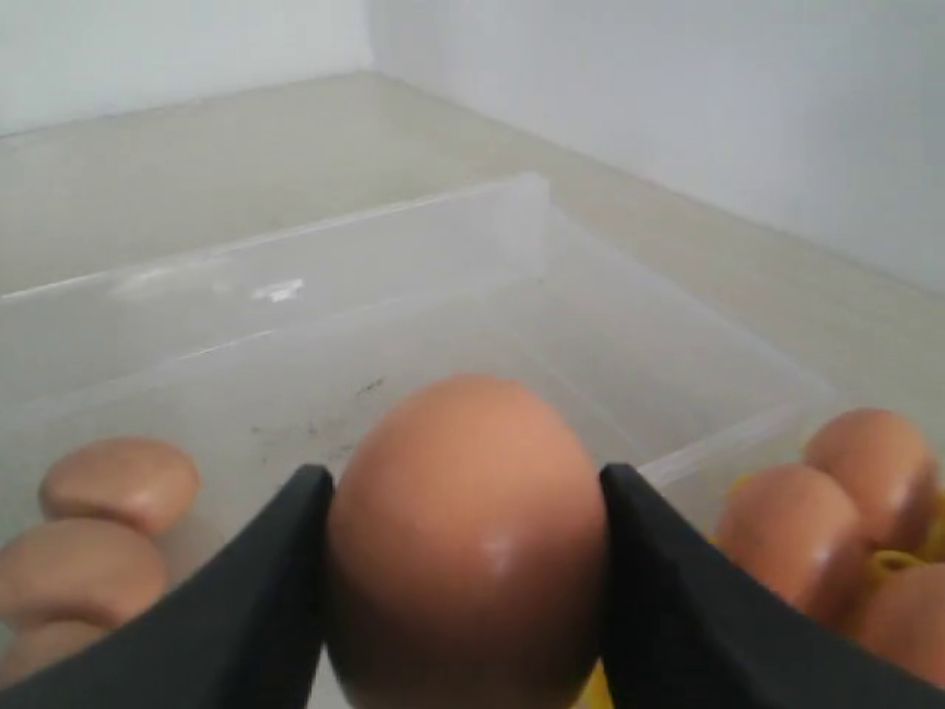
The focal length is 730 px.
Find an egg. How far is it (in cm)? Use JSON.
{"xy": [467, 520], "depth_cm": 9.1}
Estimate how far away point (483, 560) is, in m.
0.089
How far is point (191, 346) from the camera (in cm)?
41.0
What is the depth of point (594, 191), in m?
0.621
